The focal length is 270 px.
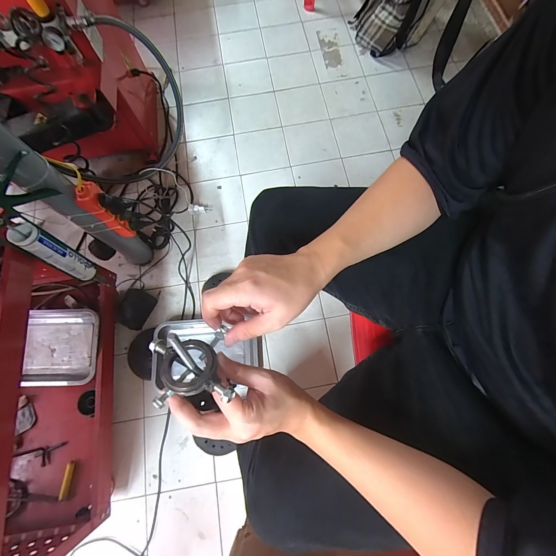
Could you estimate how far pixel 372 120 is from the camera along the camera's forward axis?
117.4 cm

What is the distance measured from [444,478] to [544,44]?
362 mm

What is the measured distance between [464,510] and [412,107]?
1.373m

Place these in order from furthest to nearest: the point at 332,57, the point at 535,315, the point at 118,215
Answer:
the point at 332,57 → the point at 118,215 → the point at 535,315

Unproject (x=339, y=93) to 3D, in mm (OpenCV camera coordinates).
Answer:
(274, -823, 1212)

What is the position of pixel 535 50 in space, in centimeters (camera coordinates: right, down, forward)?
(18.1, -16.0, 19.2)

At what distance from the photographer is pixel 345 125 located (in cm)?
117.1

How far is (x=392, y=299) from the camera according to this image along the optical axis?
0.385 meters

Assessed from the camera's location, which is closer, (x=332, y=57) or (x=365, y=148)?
(x=365, y=148)

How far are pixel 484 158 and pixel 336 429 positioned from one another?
30.8cm

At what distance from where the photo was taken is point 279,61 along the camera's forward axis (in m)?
1.291

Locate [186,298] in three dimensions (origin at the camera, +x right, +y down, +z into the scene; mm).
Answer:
(-313, 70, 934)

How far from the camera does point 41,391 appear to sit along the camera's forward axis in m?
0.805

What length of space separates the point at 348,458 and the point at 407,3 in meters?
1.551

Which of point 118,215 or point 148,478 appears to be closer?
point 118,215

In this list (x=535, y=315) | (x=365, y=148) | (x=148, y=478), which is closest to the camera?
(x=535, y=315)

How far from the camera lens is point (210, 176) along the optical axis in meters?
1.088

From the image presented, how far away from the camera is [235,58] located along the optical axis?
130.9cm

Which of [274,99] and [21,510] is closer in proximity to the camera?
[21,510]

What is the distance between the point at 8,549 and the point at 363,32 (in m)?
2.141

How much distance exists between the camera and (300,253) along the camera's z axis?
29.7 cm

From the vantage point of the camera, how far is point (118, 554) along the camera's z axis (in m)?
0.750

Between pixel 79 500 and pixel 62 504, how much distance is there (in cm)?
4.2
